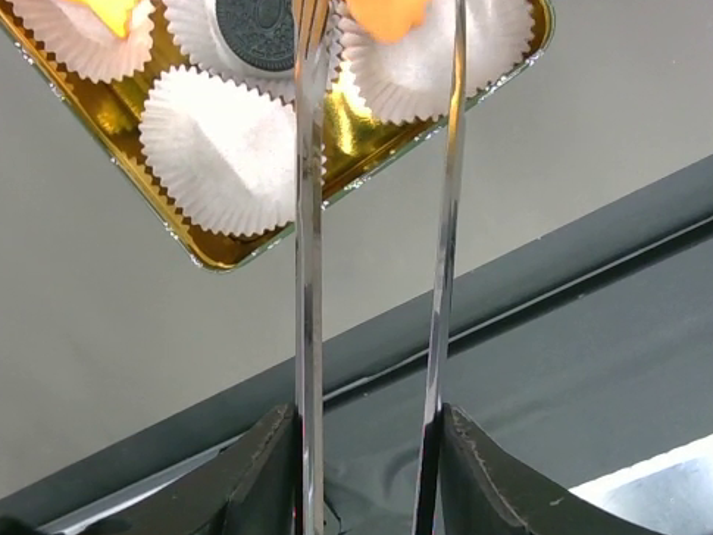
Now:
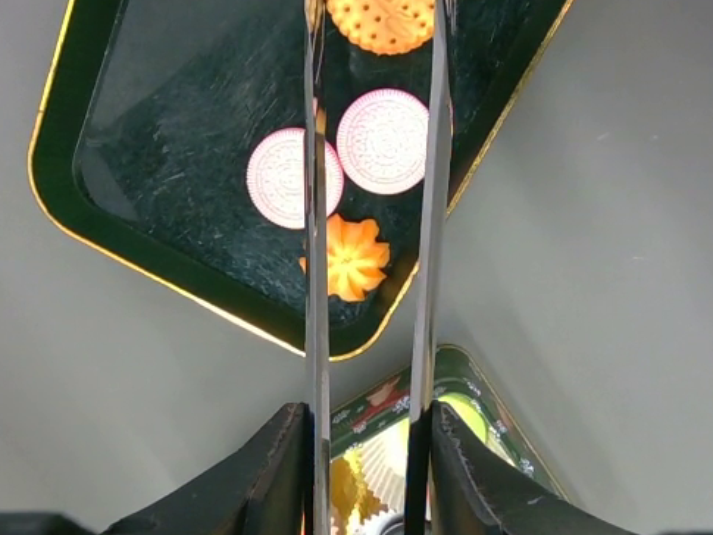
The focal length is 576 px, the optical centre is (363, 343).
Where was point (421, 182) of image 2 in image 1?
out of view
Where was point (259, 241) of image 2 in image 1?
out of view
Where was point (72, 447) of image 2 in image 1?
out of view
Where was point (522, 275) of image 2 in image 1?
out of view
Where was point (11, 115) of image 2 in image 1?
out of view
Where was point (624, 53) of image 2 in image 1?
out of view
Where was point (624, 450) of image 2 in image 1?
out of view
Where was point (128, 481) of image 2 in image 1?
out of view
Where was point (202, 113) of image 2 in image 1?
out of view
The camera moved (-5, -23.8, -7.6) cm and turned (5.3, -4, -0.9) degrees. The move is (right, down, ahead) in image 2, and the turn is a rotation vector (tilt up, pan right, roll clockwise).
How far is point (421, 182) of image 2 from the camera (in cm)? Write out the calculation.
Match in image 1: out of view, so can't triangulate
Depth ≈ 26.4 cm
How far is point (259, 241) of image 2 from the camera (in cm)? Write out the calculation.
Match in image 1: out of view, so can't triangulate
Depth ≈ 28.5 cm
